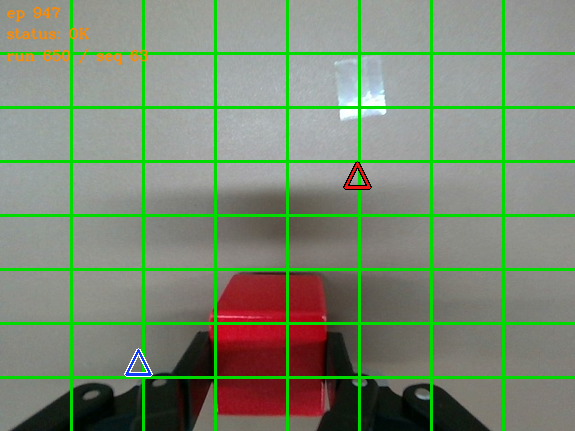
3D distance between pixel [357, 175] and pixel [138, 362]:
170 mm
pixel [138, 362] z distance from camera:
209 mm
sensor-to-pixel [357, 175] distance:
188 mm
